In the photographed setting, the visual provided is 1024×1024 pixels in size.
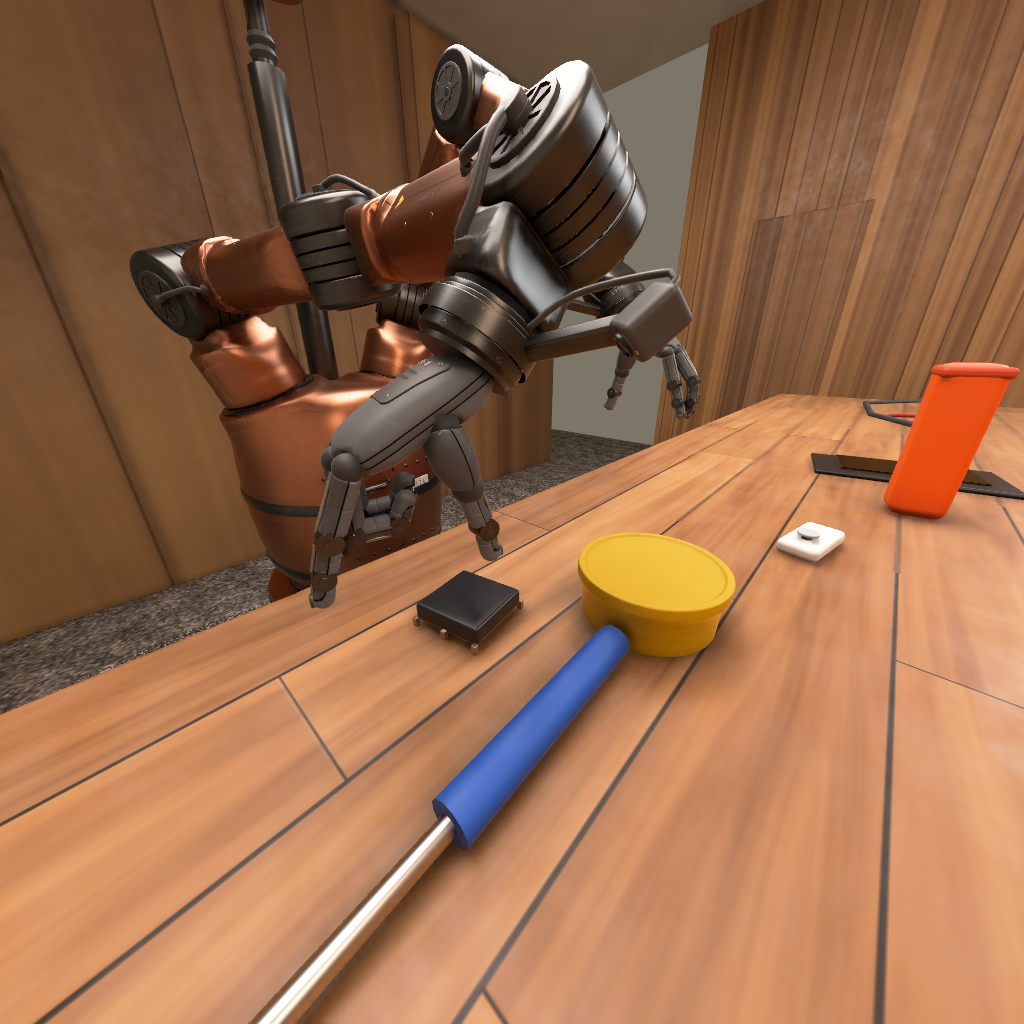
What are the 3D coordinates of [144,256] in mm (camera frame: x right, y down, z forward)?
(-465, -323, 487)

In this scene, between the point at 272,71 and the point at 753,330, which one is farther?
the point at 753,330

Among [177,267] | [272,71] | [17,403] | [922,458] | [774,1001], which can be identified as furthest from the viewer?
[17,403]

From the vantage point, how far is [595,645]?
0.250 metres

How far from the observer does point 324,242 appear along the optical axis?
1.168ft

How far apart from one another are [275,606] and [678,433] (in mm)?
2510

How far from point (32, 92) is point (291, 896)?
212.9cm

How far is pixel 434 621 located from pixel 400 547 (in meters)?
0.478

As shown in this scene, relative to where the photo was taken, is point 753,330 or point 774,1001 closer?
point 774,1001

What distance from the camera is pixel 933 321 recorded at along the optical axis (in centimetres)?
159.0

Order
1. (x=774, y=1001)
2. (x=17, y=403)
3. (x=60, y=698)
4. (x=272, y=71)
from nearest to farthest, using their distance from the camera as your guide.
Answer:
(x=774, y=1001) < (x=60, y=698) < (x=272, y=71) < (x=17, y=403)

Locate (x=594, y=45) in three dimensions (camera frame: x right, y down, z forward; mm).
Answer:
(420, -2373, 1959)

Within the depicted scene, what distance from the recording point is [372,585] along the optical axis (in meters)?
0.356

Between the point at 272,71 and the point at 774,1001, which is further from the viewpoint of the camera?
the point at 272,71

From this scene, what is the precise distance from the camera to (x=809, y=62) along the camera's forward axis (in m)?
1.612

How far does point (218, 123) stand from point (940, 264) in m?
2.818

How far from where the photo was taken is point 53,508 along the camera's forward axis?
1.364 m

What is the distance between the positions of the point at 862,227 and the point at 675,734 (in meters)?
2.408

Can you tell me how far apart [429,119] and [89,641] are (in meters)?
2.728

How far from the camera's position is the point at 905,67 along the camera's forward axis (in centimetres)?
145.5

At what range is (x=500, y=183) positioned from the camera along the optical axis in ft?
0.574

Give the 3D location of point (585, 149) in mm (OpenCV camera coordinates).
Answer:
(32, -156, 166)

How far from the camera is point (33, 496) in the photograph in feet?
4.342
